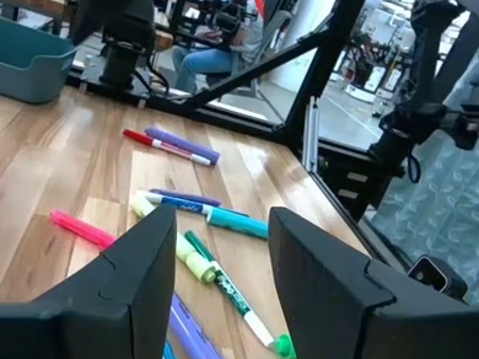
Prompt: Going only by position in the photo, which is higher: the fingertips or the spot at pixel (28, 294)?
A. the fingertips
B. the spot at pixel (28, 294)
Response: A

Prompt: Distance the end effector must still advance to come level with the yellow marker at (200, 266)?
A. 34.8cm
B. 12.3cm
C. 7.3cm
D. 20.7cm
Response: D

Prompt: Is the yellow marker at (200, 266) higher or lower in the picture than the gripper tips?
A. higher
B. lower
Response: B

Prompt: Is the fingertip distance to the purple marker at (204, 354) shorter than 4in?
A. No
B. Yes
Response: A

